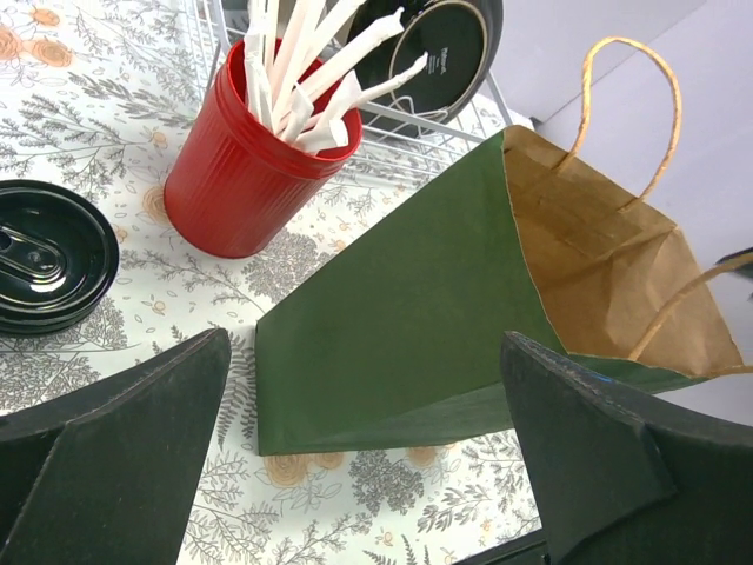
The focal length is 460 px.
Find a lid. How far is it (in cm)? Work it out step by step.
Pixel: (59, 244)
Edge pixels: (59, 187), (59, 330)
Size in pixels = 330 - 187 = 143 px
Real size: about 9.1 cm
Distance from the camera = focal length * real size / size in pixels = 460 * 9.1 / 143 = 29.3 cm
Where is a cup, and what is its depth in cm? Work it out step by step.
Pixel: (237, 185)
Edge pixels: (192, 128), (309, 198)
Size in pixels = sqrt((309 - 192)^2 + (198 - 128)^2) = 136 px
Real size: about 9.8 cm
Distance from the camera = focal length * real size / size in pixels = 460 * 9.8 / 136 = 33.1 cm
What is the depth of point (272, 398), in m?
0.349
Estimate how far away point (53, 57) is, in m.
0.388
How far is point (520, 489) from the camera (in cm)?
51.8
